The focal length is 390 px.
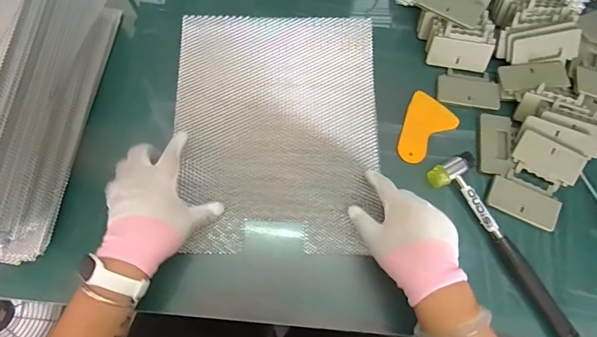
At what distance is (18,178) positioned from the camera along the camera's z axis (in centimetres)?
39.9

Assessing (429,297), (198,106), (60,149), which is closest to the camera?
(429,297)

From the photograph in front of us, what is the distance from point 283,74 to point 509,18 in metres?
0.33

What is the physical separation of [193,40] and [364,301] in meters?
0.43

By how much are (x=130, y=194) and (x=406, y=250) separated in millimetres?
310

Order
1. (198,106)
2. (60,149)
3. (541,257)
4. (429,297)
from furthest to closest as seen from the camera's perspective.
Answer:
(541,257) → (198,106) → (60,149) → (429,297)

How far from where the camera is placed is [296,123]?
537 mm

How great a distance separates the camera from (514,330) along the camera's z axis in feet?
3.11

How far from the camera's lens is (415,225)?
1.403ft

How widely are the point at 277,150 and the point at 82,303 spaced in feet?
0.92

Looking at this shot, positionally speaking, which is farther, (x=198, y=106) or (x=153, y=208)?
(x=198, y=106)

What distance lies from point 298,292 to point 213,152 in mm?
229

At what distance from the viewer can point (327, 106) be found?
54.4 centimetres

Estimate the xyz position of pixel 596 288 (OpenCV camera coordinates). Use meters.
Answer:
(0.482, 0.193, 0.666)

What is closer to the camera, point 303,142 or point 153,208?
point 153,208

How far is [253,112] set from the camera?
21.23 inches

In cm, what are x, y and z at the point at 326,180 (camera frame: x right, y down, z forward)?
(3.5, 1.6, 51.6)

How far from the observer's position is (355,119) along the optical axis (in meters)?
0.54

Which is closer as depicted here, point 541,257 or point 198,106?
point 198,106

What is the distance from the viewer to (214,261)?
55.7 centimetres

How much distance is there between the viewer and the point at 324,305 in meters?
0.54

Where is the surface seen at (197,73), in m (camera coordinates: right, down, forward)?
(-0.143, -0.134, 0.536)

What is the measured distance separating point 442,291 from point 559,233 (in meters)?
0.47
